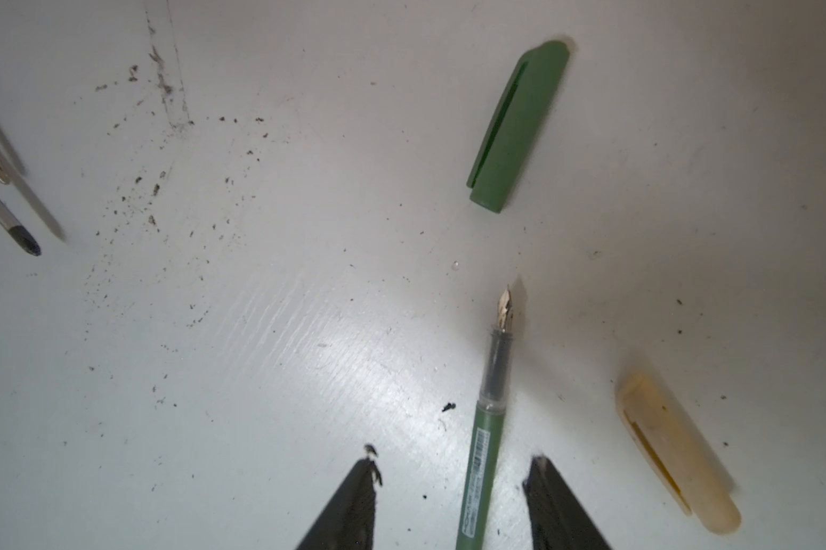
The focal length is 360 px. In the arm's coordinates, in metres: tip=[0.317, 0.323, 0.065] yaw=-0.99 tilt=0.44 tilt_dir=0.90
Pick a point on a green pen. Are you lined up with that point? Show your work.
Green pen: pixel (487, 432)
Where the gripper would land: (467, 397)
Gap right in the image: about 0.008 m
Gap up in the image: about -0.009 m
Image right, in the arm's axes = (cos(yaw), sin(yaw)) = (cos(-0.99), sin(-0.99)) = (0.549, -0.836)
Image up, in the arm's axes = (-sin(yaw), cos(yaw)) = (0.836, 0.549)
Move = gap right * image right + gap up * image up = 0.008 * (0.549, -0.836) + (-0.009) * (0.836, 0.549) = (-0.003, -0.012) m
New position = tip + move = (0.317, 0.323) + (-0.003, -0.012) = (0.314, 0.311) m
Length of the move = sqrt((-0.003)^2 + (-0.012)^2) = 0.012 m
Lined up (within 0.02 m)? 0.012 < 0.02, so yes
